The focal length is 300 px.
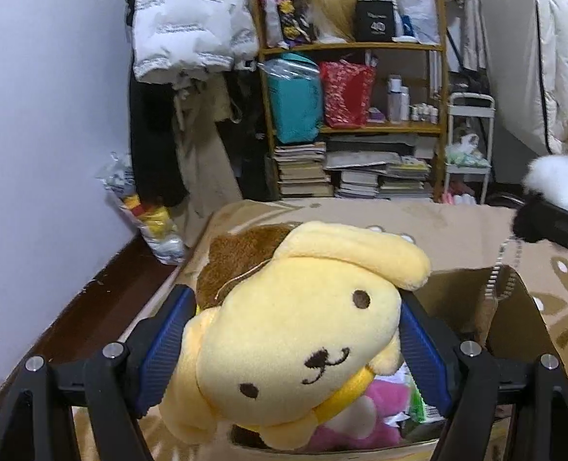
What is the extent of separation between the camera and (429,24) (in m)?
0.793

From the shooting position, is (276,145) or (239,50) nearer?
(239,50)

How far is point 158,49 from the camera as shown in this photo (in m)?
0.629

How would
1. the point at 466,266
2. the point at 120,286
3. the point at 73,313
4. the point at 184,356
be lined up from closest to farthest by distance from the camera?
1. the point at 184,356
2. the point at 466,266
3. the point at 73,313
4. the point at 120,286

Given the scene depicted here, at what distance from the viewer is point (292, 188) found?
120.7 centimetres

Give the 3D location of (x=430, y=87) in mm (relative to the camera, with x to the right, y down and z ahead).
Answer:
(636, -609, 1082)

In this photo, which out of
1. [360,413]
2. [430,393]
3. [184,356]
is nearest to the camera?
[430,393]

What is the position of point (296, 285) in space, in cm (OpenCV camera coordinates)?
(0.4, 1.8, 9.6)

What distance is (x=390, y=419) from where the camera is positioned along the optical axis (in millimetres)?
182

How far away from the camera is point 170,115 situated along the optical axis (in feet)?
3.006

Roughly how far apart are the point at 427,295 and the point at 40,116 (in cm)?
109.9

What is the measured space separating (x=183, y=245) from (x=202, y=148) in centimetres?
39.6

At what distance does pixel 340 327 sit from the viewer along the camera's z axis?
0.291 feet

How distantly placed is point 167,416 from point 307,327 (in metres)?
0.065

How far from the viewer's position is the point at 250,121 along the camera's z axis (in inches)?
46.44

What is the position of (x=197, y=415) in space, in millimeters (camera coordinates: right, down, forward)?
(-31, 67, 90)

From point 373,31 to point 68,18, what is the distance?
43.88 inches

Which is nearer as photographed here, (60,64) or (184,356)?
(184,356)

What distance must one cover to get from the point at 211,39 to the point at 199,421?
860 mm

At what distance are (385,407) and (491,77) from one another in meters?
1.226

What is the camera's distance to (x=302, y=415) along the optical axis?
0.091 metres

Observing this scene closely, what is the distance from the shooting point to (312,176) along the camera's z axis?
1165mm

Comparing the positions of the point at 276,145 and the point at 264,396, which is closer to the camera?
the point at 264,396
